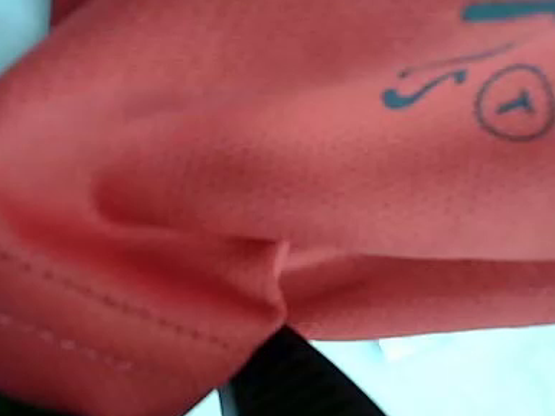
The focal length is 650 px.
Q: How much more depth does the surface at (384, 277) have than the surface at (117, 140), in cm?
A: about 3.1 cm
Q: Where along the depth axis is the surface at (329, 118), counting from the camera, in cm?
A: about 9.0 cm
Q: How far back from the lens is the surface at (531, 154), in cm?
A: about 10.3 cm
Q: Camera-to-surface at (541, 287) range, in cm?
A: about 12.0 cm
Q: Camera-to-surface at (431, 92) range, in cm?
A: about 9.5 cm
Q: What is the depth value of the surface at (392, 248), in cm?
A: about 10.4 cm
